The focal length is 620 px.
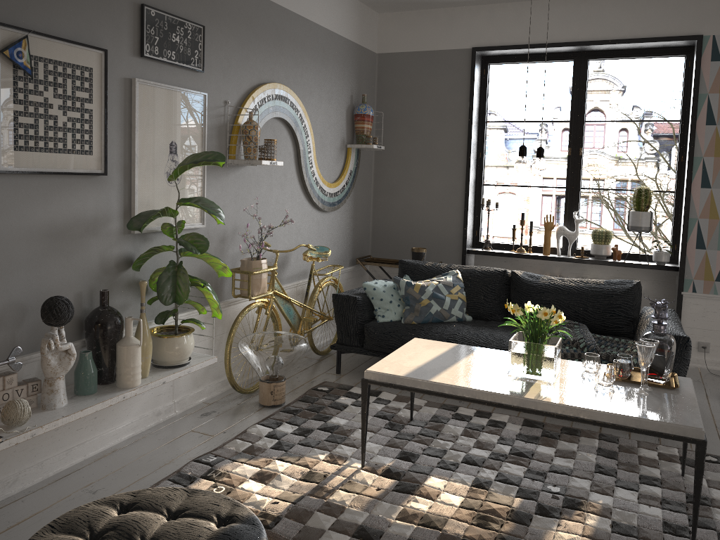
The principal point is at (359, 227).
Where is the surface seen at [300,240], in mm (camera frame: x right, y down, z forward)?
(-468, 105, 4899)

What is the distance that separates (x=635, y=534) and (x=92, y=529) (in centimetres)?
206

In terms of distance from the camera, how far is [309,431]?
3434 mm

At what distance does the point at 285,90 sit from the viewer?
4.48 m

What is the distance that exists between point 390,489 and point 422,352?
0.74 metres

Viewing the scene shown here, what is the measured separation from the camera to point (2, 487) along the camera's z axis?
2.67 metres

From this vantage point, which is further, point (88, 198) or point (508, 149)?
point (508, 149)

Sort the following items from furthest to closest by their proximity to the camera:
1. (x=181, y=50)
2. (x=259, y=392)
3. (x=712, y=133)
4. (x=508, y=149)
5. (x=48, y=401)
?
1. (x=508, y=149)
2. (x=712, y=133)
3. (x=259, y=392)
4. (x=181, y=50)
5. (x=48, y=401)

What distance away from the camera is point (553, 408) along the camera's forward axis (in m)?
2.62

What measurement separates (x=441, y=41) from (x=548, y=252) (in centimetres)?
216

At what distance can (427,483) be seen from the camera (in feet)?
9.46

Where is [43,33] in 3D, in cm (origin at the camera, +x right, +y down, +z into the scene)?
(-137, -84, 269)

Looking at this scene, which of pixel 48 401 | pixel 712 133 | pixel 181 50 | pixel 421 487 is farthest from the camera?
pixel 712 133

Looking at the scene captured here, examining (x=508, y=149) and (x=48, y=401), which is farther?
(x=508, y=149)

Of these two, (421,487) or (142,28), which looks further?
(142,28)

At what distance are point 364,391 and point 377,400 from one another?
1.03 meters

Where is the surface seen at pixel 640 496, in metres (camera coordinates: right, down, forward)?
(1.28, 1.23, 2.85)

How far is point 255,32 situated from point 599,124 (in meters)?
33.1

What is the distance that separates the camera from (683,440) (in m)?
2.41

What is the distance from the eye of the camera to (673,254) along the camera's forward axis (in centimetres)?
522

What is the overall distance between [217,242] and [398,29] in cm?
307

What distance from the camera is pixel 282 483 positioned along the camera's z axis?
2858 mm

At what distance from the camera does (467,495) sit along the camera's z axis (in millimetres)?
2807
